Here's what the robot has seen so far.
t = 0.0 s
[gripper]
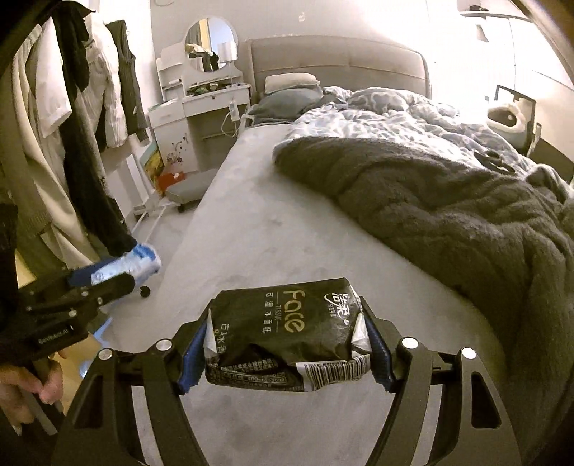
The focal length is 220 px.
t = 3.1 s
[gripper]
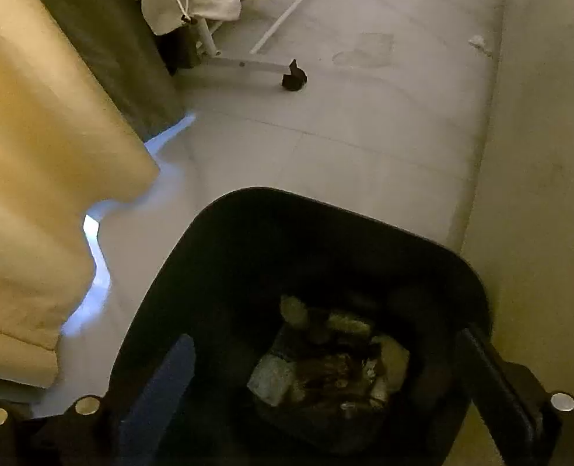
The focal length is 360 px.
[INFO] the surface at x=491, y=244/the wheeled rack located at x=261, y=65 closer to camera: The surface at x=491, y=244.
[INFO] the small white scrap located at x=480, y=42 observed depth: 66 cm.
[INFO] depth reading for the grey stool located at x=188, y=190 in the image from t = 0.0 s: 124 cm.
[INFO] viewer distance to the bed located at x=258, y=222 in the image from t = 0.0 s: 36 cm.
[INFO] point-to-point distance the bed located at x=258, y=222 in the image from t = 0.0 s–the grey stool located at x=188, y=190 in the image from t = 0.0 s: 108 cm.
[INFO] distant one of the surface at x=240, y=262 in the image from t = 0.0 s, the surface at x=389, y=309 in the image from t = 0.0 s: The surface at x=240, y=262 in the image from t = 0.0 s.
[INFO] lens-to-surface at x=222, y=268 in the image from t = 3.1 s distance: 30 cm.
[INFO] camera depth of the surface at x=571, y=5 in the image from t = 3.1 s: 19 cm.
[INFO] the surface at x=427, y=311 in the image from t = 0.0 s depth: 20 cm.
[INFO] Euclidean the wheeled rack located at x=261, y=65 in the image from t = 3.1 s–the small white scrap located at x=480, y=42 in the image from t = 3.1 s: 51 cm.
